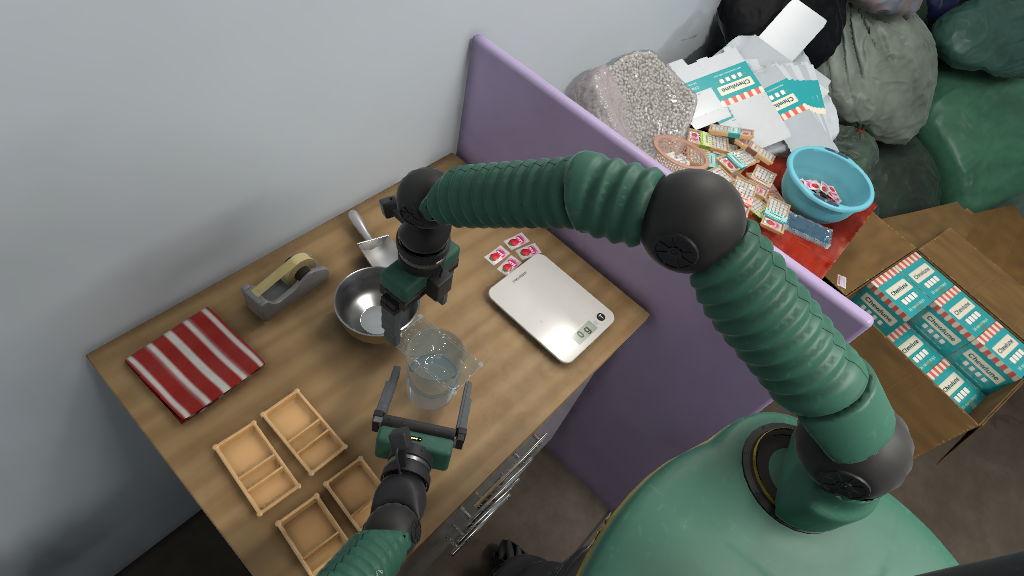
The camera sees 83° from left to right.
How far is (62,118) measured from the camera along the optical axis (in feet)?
2.281

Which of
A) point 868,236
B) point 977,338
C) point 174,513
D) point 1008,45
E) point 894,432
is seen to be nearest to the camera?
point 894,432

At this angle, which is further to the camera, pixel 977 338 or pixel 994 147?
pixel 994 147

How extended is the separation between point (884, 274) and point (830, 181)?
0.406 m

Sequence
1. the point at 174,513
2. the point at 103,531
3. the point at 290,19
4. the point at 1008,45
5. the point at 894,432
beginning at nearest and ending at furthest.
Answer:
1. the point at 894,432
2. the point at 290,19
3. the point at 103,531
4. the point at 174,513
5. the point at 1008,45

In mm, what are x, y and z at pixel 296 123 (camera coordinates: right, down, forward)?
(-363, -277, 975)

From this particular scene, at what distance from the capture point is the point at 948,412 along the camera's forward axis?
171.7cm

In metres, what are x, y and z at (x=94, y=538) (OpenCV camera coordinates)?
(-0.970, 0.582, 1.346)

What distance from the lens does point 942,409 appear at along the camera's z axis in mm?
1727

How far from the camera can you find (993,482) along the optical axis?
2.204m

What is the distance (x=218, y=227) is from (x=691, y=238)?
2.745 feet

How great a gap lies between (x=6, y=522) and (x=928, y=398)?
7.561 ft

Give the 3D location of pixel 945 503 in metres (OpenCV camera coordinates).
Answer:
(1.582, 0.786, 2.114)

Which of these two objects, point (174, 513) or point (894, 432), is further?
point (174, 513)

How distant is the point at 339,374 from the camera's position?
3.347 feet

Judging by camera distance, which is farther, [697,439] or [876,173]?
[876,173]

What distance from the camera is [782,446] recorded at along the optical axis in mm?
716

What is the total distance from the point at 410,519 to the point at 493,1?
961 millimetres

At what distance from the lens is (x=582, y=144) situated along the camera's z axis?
111.2 centimetres

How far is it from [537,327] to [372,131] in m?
0.501

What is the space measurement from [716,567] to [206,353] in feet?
2.785

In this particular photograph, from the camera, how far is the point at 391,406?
1.004m

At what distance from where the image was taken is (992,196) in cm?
233.3
